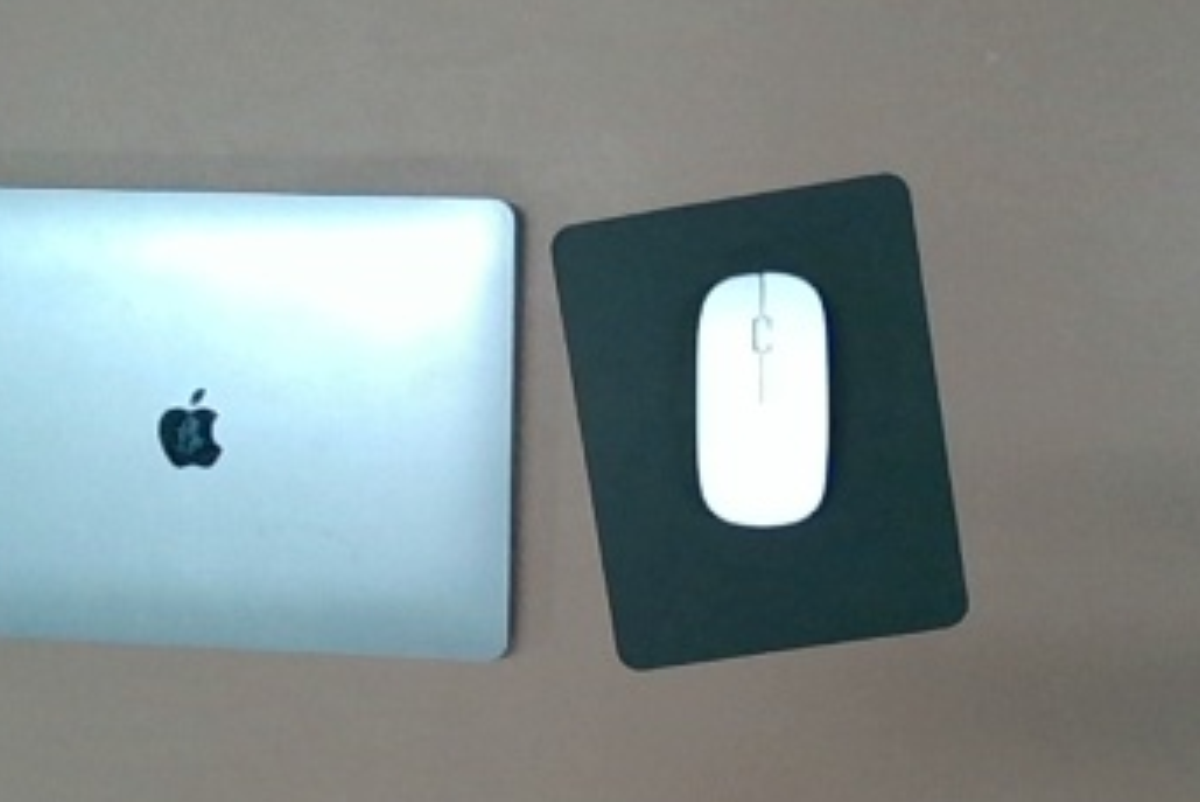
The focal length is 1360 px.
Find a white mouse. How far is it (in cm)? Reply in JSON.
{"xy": [764, 334], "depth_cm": 60.0}
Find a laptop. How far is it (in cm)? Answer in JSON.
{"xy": [180, 415], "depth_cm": 62.7}
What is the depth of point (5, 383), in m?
0.631
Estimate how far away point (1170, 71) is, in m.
0.598
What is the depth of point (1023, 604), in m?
0.625
